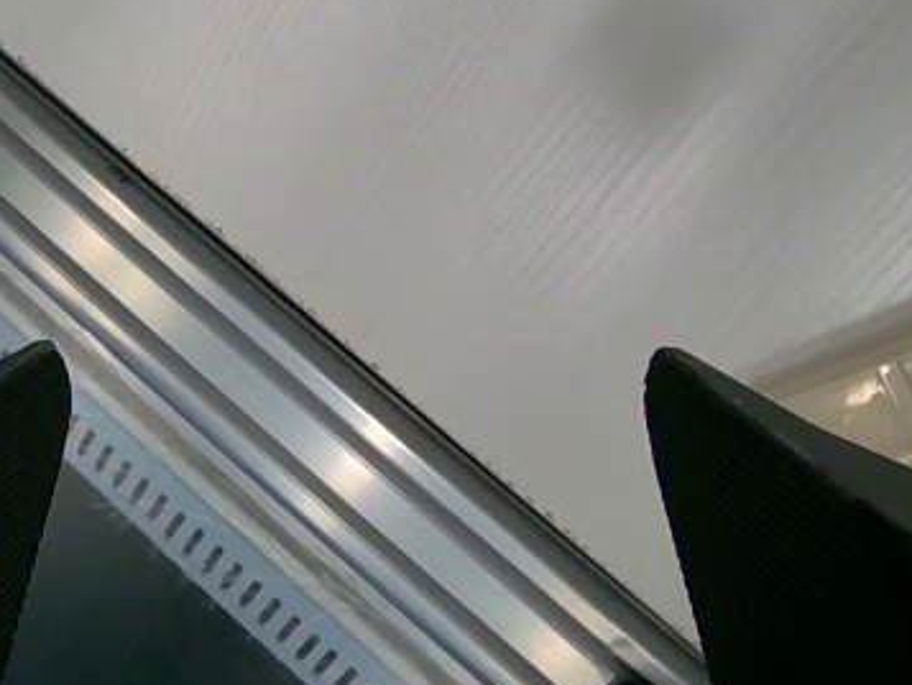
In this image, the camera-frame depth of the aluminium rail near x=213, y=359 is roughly 0.407 m.
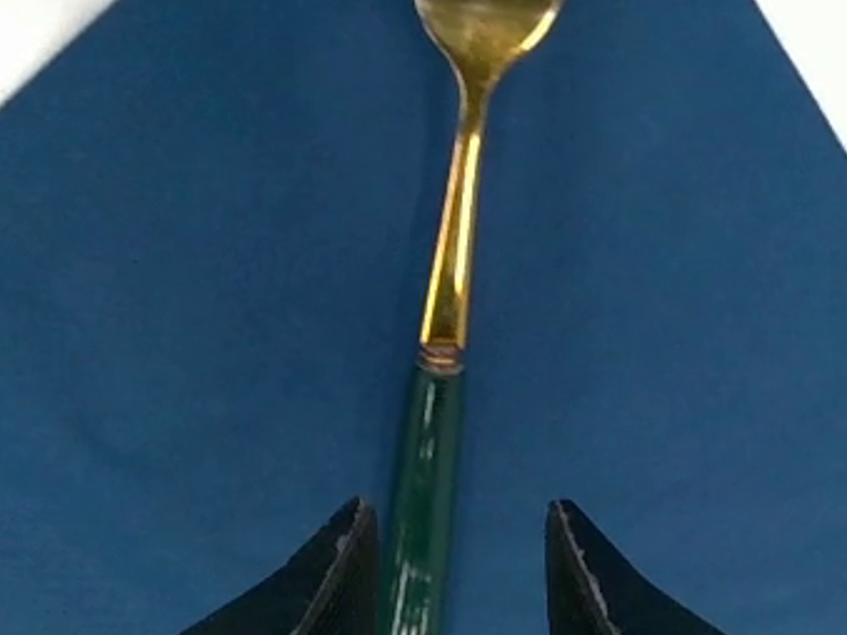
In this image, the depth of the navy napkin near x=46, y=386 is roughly 0.184 m.
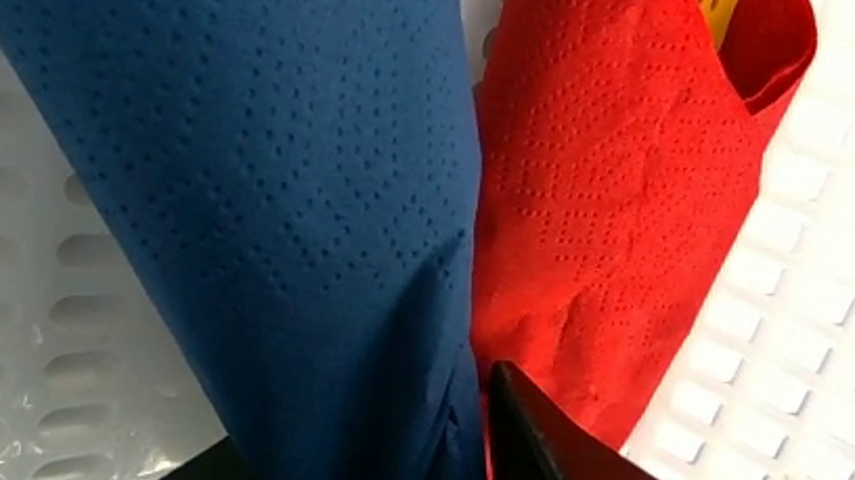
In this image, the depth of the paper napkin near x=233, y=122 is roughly 0.075 m.
